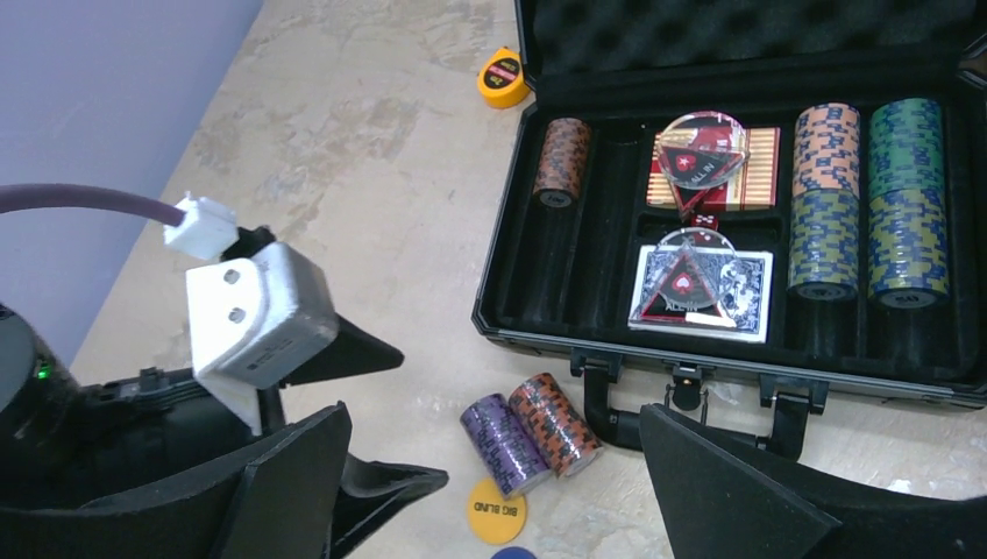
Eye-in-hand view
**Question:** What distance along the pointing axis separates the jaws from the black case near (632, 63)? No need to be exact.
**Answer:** 34 cm

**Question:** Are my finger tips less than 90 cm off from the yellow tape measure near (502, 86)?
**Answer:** Yep

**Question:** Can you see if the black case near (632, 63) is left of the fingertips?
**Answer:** Nope

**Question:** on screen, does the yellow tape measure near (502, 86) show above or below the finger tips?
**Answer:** Above

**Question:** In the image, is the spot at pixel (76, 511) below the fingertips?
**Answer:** Yep

